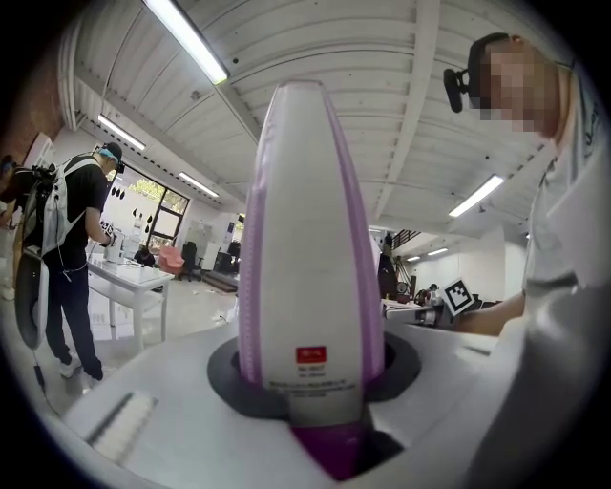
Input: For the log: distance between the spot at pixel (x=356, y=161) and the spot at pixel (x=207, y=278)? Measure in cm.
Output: Approximately 501.6cm.
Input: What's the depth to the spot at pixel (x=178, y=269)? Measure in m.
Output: It's 2.985m away.
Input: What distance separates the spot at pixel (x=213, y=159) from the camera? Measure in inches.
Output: I'd say 96.7in.
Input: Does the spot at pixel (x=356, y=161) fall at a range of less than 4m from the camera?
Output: yes
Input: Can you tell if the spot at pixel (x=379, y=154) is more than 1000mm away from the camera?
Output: yes
